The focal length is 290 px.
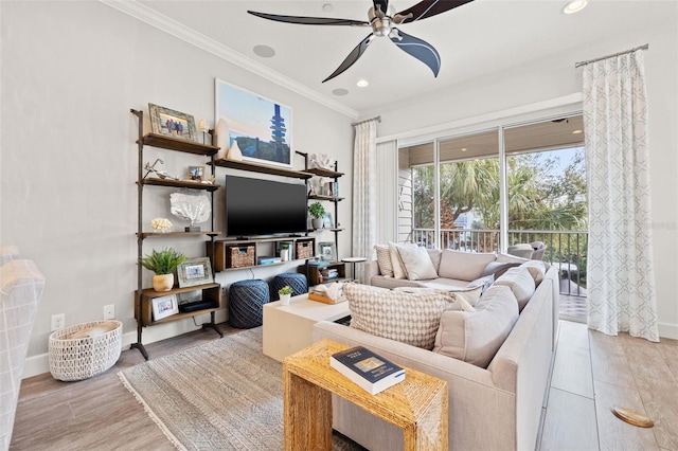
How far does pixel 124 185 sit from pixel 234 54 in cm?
184

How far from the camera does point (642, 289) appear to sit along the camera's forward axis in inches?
108

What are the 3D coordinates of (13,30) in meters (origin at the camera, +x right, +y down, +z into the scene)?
(-2.25, -1.35, 2.00)

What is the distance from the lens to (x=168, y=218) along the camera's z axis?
2744mm

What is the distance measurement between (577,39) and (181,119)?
4.05 m

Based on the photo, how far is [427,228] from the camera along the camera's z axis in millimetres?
4543

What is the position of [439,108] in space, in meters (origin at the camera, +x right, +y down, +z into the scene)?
(1.44, -1.68, 4.16)

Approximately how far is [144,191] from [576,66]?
178 inches

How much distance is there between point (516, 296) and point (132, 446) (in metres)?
2.07

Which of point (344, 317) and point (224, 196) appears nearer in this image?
point (344, 317)

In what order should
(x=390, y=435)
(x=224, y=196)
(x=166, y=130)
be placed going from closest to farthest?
1. (x=390, y=435)
2. (x=166, y=130)
3. (x=224, y=196)

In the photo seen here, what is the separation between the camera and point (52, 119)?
7.00ft

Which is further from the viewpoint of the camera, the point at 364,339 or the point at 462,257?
the point at 462,257

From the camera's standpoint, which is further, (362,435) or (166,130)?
(166,130)

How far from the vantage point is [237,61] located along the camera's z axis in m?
3.27

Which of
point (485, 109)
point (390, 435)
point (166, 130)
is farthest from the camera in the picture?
point (485, 109)

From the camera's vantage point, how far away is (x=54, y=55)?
2152 mm

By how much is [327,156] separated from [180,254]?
8.28ft

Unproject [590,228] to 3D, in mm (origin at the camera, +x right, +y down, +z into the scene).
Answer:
(2609, 27, 3004)

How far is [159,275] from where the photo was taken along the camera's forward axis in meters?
2.42

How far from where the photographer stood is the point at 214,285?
2.74 meters

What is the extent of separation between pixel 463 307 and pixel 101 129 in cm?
293

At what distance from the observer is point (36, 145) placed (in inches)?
81.4
